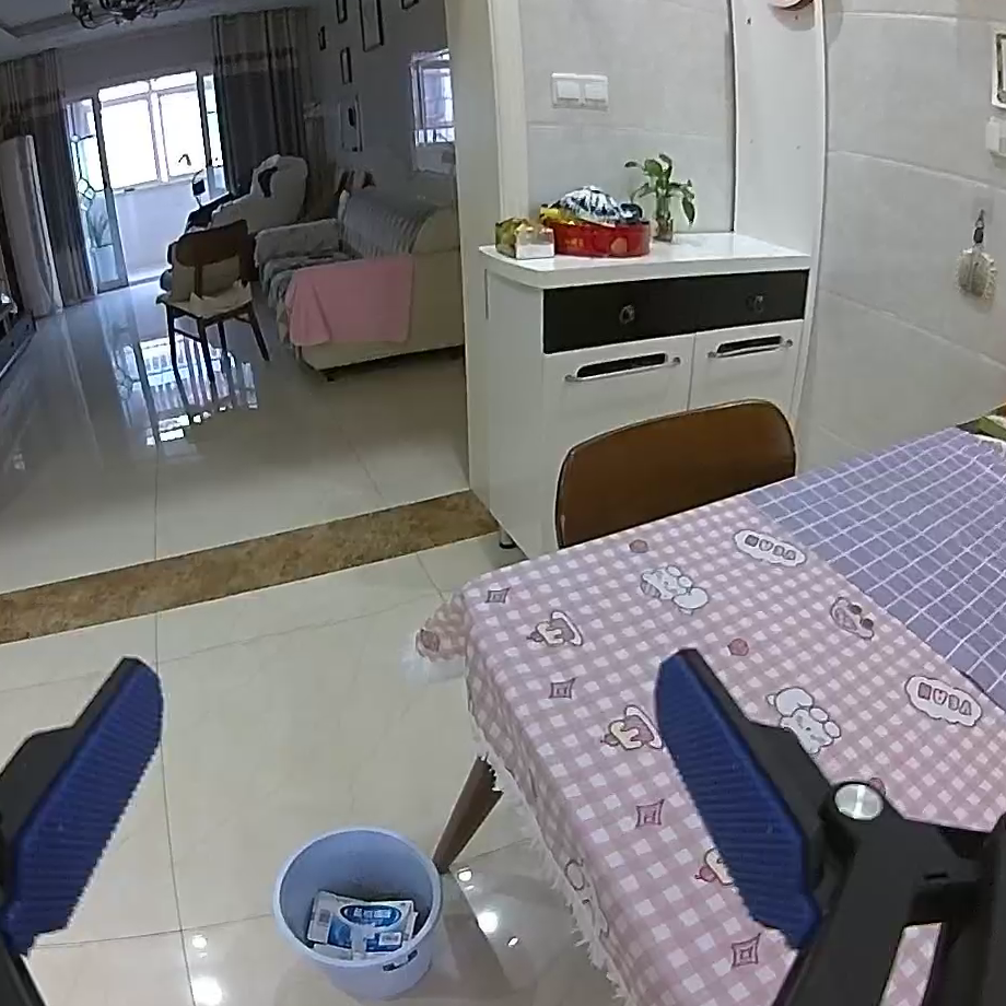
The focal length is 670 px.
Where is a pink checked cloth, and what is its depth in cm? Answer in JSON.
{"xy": [359, 299], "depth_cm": 306.3}
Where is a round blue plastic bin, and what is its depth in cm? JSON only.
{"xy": [347, 861], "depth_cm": 97.0}
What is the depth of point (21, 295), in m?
5.26
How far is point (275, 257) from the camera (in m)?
4.31
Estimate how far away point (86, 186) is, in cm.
538.4
